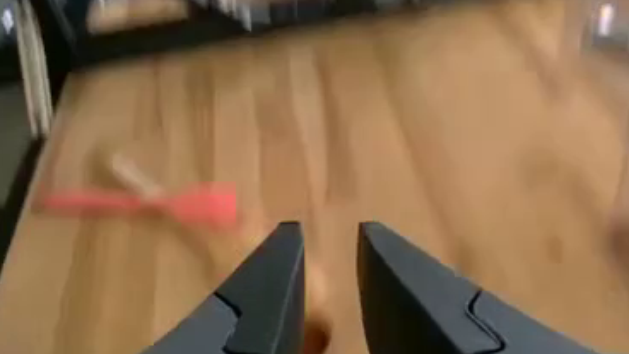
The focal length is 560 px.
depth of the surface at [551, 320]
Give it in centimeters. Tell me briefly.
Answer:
From the viewpoint of this photo, the surface at [551, 320] is 38.2 centimeters away.
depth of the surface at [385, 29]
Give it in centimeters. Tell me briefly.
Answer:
From the viewpoint of this photo, the surface at [385, 29] is 66.3 centimeters away.
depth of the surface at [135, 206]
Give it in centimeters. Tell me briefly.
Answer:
From the viewpoint of this photo, the surface at [135, 206] is 49.9 centimeters away.
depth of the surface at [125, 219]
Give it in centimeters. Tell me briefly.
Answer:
From the viewpoint of this photo, the surface at [125, 219] is 49.3 centimeters away.
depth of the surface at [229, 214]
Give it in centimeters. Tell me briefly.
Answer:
From the viewpoint of this photo, the surface at [229, 214] is 46.7 centimeters away.
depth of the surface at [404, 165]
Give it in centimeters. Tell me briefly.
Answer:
From the viewpoint of this photo, the surface at [404, 165] is 49.9 centimeters away.
